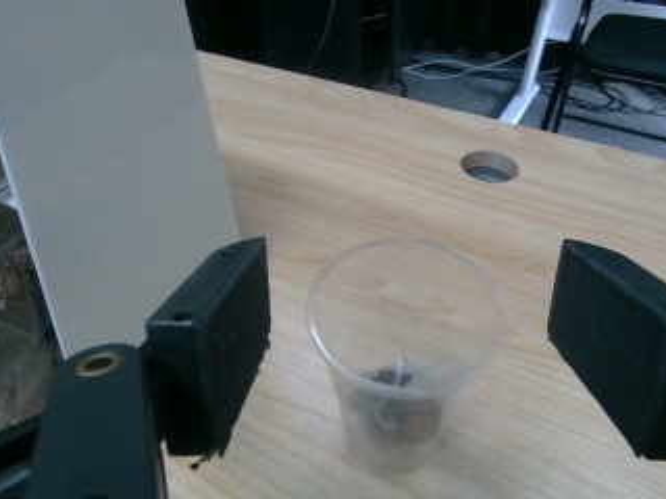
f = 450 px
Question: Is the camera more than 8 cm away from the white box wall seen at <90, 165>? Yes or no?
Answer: Yes

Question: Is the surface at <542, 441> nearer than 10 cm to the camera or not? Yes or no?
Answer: No

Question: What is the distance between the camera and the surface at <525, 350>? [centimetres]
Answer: Roughly 25.1 cm

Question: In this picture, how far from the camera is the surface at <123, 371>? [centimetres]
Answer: Roughly 6.5 cm

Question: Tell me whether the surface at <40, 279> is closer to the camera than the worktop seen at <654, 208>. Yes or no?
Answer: Yes

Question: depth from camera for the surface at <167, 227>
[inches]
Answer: Roughly 8.6 in

